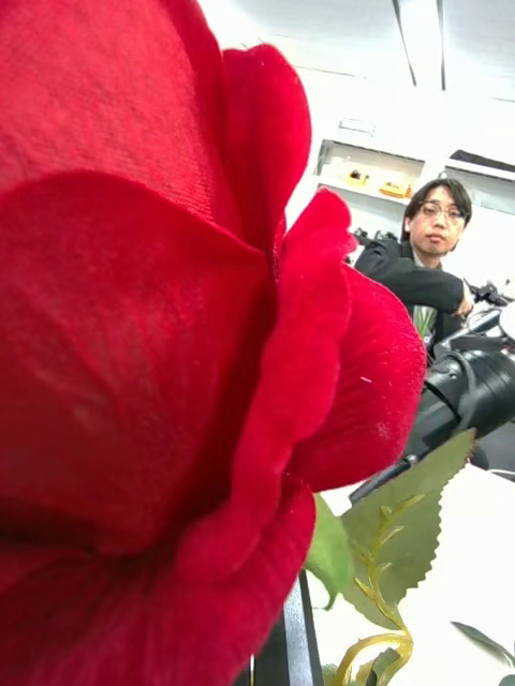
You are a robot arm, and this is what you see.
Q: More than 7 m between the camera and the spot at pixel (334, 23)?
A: no
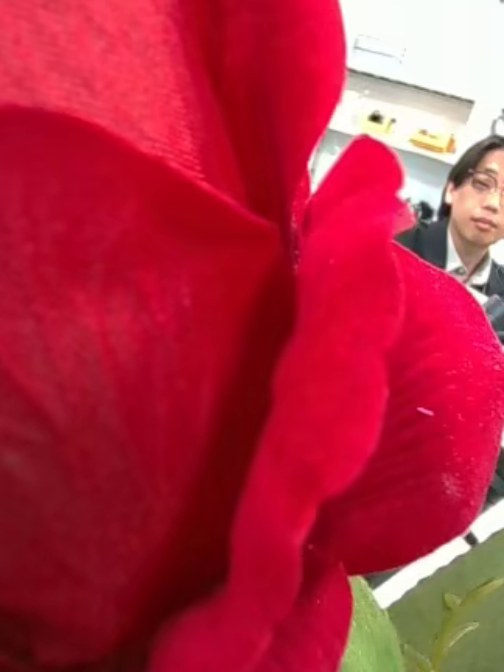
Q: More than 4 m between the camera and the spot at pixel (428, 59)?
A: yes
